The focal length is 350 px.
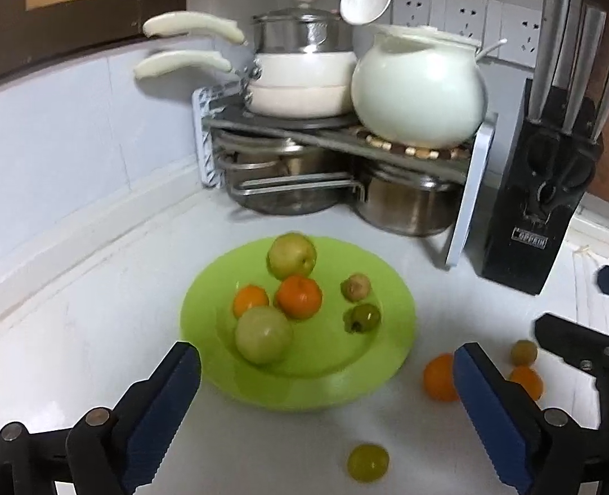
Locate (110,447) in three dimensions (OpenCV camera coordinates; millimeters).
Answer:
(-47, 47, 62)

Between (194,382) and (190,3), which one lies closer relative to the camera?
(194,382)

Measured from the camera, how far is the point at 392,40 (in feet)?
0.96

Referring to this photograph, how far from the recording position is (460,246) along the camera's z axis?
1.156ft

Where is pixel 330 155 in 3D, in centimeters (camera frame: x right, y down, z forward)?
(3.4, -12.2, 44.9)

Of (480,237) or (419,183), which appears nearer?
(419,183)

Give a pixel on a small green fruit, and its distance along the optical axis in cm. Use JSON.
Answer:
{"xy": [367, 461], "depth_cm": 19.5}

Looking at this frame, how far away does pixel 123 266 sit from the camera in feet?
1.31

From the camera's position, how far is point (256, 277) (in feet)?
1.23

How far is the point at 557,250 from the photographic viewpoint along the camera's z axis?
31.2 centimetres

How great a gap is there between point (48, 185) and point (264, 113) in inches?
11.84

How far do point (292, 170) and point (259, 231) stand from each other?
3.64 inches

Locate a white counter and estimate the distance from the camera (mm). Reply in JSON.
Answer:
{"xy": [49, 320], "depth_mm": 316}

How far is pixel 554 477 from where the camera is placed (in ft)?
0.15

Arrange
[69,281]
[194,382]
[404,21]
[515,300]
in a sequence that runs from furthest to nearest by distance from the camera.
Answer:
[404,21] → [69,281] → [515,300] → [194,382]

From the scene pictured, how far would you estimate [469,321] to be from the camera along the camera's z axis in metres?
0.32

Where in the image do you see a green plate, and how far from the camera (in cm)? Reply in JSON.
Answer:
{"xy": [387, 298], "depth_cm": 33.6}

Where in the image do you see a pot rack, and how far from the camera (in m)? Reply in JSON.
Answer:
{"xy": [331, 134], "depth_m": 0.395}

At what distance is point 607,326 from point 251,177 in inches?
19.92

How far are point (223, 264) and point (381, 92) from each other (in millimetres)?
247

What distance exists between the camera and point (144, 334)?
313 mm
